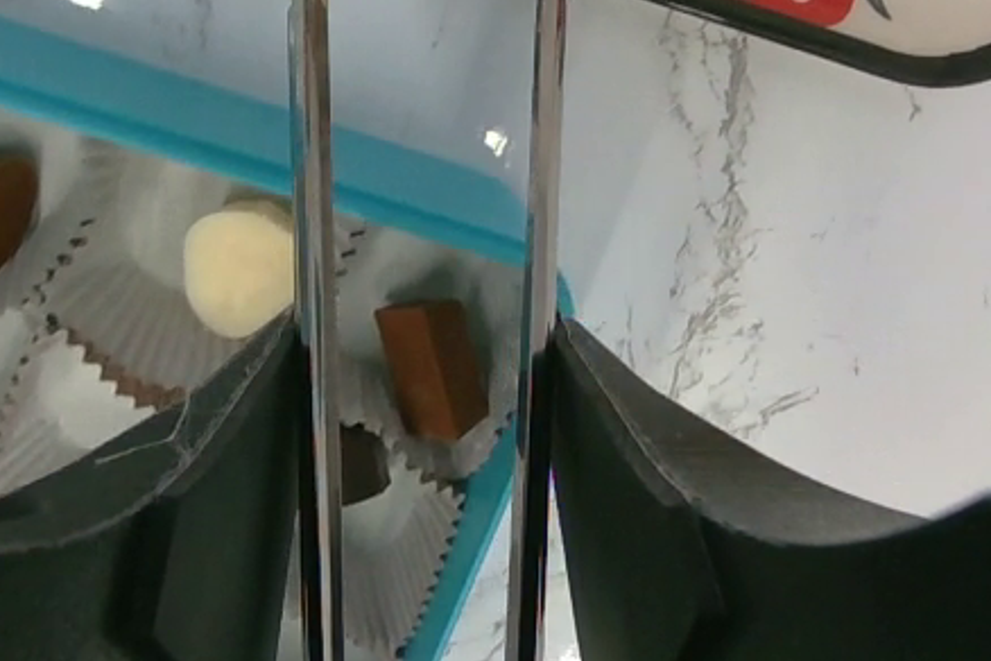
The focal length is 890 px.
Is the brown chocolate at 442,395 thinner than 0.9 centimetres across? no
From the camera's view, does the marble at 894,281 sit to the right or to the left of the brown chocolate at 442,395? right
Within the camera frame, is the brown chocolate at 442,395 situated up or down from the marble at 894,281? down
